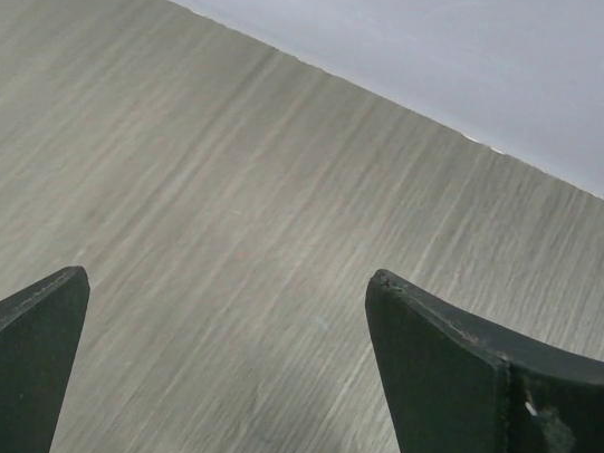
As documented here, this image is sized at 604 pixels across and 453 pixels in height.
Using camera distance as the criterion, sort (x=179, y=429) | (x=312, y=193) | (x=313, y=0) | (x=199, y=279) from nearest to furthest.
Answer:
(x=179, y=429), (x=199, y=279), (x=312, y=193), (x=313, y=0)

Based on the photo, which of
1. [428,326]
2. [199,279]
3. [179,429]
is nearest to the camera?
[428,326]

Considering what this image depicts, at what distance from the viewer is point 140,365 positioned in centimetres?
22.5

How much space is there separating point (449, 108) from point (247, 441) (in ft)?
0.71

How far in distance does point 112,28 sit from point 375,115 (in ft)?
0.63

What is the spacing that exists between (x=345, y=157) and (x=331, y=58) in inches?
2.97

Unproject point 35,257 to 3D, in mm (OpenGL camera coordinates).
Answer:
(-145, -17, -245)

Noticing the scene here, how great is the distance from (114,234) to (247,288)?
80mm

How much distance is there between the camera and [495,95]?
0.946 ft

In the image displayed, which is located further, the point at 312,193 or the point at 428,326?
the point at 312,193

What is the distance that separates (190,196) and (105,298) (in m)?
0.07

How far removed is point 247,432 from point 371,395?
59mm

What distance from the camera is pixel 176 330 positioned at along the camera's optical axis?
234mm

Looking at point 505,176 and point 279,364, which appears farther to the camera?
point 505,176

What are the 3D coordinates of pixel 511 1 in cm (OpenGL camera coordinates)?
(9.9, 10.8, -24.6)

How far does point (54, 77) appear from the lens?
0.30m

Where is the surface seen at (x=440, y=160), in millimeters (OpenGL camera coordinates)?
(77, 38, -287)

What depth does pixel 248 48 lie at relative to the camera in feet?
1.04

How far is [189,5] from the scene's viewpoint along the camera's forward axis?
13.17 inches

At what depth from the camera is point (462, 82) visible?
0.958ft

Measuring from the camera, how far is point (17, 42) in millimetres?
314

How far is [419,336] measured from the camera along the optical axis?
11.3cm

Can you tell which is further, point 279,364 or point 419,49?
point 419,49
